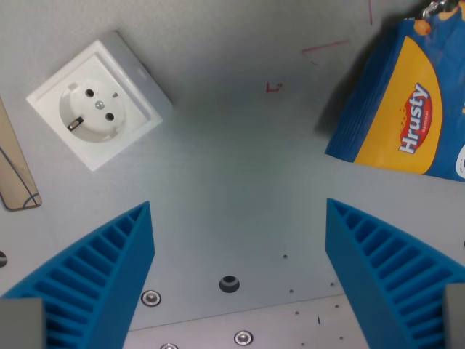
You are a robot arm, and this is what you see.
For a 1 in opening, is the white wall socket narrow enough? Answer: no
Tell me the distance from the viewpoint to the white wall socket. Answer in inches. Reply in plain English. Answer: Maybe 11.4 in.
